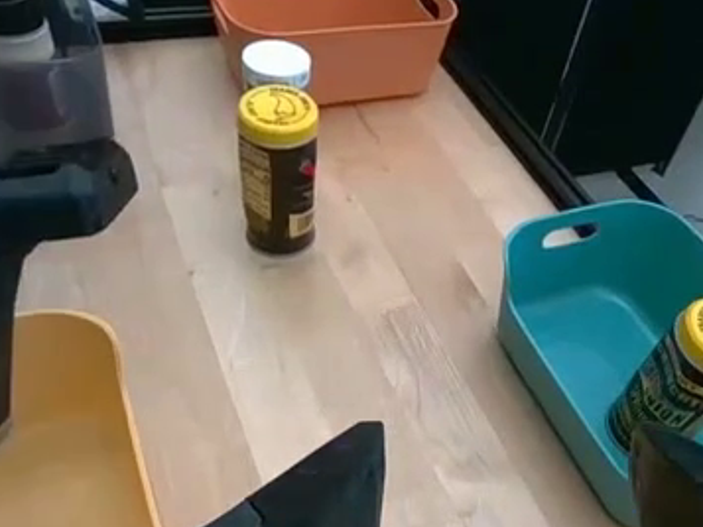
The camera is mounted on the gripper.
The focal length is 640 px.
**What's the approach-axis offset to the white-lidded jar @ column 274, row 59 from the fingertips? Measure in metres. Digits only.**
0.361

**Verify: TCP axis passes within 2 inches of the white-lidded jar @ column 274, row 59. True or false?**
False

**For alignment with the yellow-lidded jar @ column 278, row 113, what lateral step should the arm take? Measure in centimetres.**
left 11.3

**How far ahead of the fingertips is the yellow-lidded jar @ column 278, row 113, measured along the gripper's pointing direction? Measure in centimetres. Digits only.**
31.0

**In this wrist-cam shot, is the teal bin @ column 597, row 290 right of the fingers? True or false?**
True

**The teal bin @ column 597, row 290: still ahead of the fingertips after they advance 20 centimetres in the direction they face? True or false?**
True

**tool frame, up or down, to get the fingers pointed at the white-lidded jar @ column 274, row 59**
up

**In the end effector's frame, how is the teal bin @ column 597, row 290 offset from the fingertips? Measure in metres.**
right 0.101; down 0.080; forward 0.363

